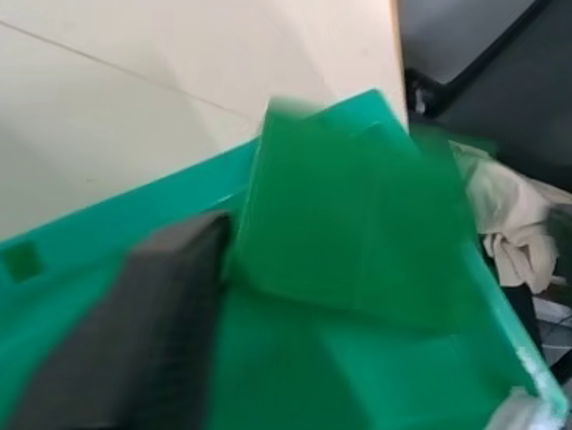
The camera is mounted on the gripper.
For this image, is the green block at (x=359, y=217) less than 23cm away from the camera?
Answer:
Yes.
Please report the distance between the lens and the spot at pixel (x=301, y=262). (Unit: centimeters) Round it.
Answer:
10
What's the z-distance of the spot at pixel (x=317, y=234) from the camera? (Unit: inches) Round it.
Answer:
4
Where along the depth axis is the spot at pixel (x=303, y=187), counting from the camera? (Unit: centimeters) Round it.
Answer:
11
